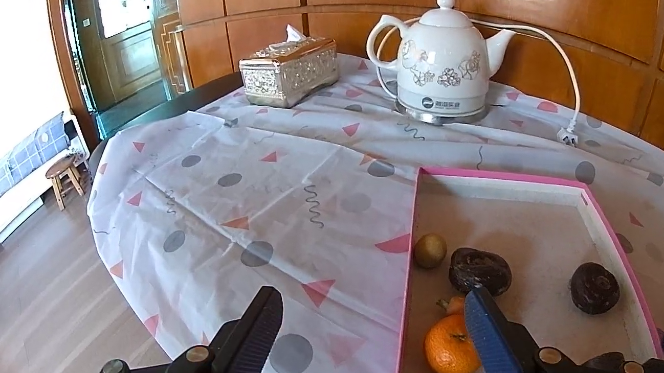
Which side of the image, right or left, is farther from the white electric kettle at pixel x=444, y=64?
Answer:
left
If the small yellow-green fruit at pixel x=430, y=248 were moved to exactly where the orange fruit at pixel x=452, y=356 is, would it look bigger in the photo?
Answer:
yes
